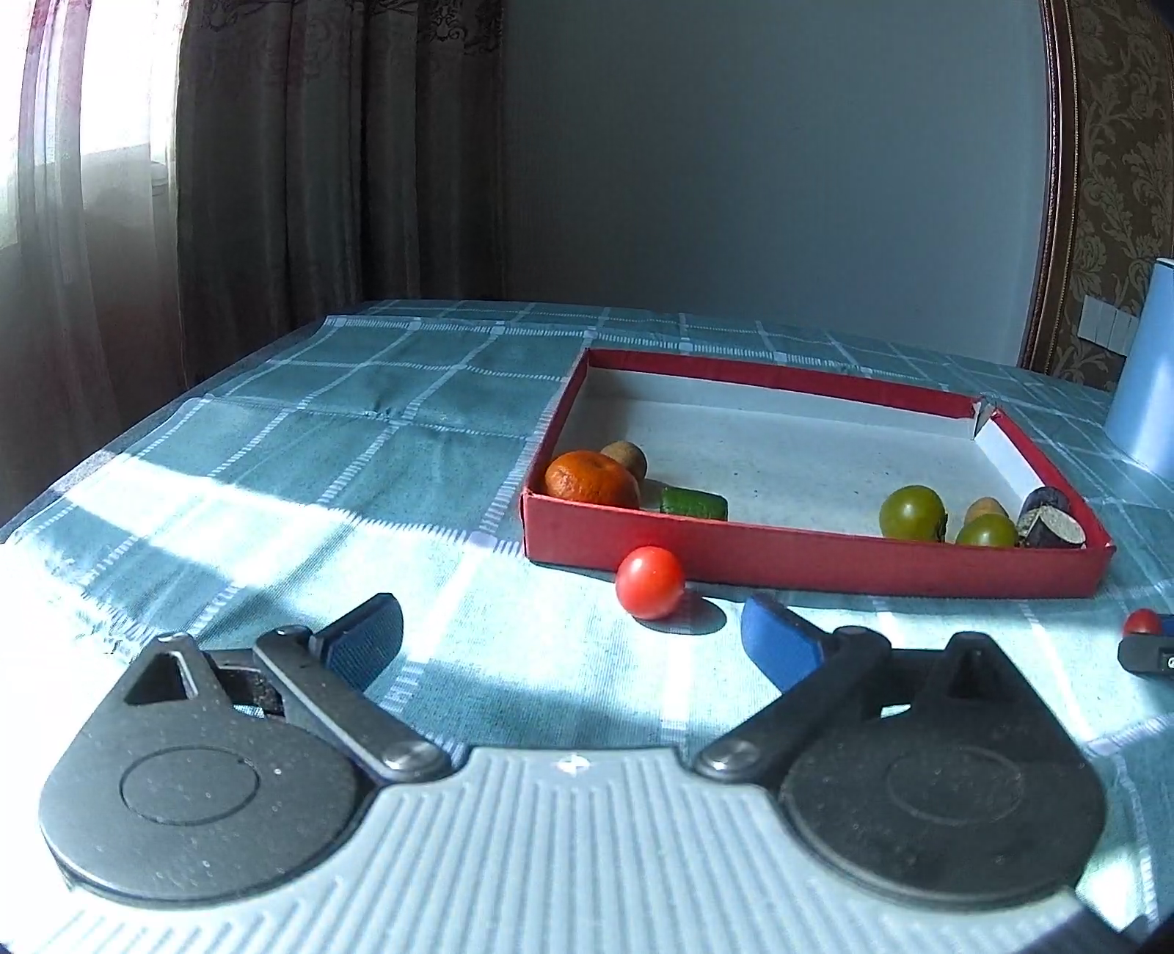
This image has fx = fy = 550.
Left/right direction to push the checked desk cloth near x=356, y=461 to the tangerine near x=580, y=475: right.
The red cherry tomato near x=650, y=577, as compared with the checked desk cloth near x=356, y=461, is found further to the right in the image.
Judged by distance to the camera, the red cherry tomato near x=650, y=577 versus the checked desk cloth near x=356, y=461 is closer.
